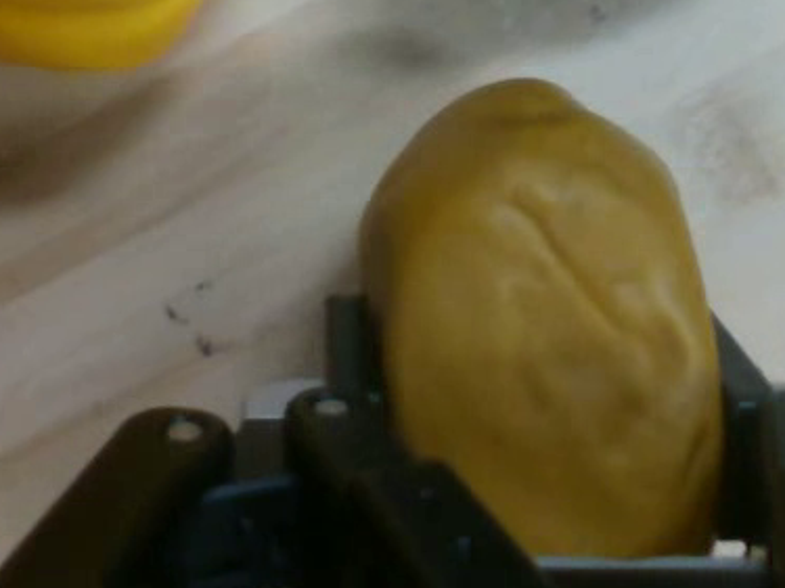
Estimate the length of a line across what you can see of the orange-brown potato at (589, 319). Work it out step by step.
Actual size ~ 4.0 cm
Endpoints: (380, 366), (703, 295)
Apparent size = sqrt((703 - 380)**2 + (366 - 295)**2) = 331 px
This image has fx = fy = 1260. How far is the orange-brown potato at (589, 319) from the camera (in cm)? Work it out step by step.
Distance from the camera = focal length * actual size / apparent size = 1260 * 4.0 / 331 = 15.2 cm
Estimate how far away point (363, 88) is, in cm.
23.2
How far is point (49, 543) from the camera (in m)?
0.111
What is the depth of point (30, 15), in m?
0.188
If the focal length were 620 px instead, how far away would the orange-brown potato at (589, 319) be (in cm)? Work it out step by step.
Distance from the camera = focal length * actual size / apparent size = 620 * 4.0 / 331 = 7.5 cm
